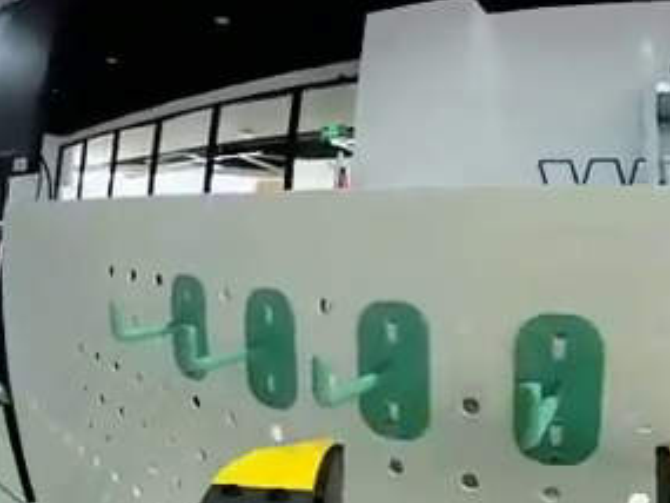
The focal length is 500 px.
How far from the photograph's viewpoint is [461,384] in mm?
141

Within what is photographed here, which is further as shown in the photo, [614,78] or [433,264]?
[614,78]

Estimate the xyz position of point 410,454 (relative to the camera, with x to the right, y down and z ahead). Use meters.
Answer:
(0.021, 0.066, 0.151)

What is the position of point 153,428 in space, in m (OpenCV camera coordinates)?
(-0.101, 0.091, 0.239)

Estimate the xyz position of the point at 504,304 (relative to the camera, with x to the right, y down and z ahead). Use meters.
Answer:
(0.047, 0.015, 0.133)

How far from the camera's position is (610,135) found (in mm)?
2242

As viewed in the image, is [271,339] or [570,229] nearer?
[570,229]

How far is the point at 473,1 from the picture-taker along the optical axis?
2.66m

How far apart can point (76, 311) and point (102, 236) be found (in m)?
0.06

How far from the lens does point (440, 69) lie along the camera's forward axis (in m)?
2.65

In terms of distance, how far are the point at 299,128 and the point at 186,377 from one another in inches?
152.37

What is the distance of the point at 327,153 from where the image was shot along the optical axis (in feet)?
12.34

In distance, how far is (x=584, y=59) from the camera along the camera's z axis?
2.32 metres

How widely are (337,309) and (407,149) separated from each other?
264.6 cm

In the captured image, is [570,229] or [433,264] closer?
[570,229]

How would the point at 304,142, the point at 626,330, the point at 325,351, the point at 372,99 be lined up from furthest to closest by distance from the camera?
1. the point at 304,142
2. the point at 372,99
3. the point at 325,351
4. the point at 626,330

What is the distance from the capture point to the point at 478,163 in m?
2.57

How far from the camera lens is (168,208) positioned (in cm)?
22.4

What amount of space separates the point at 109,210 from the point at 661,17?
285.6 centimetres

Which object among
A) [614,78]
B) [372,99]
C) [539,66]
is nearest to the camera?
[614,78]

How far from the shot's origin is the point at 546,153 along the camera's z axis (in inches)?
95.93

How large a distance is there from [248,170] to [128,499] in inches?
165.33

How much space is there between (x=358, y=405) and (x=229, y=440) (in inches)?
2.94
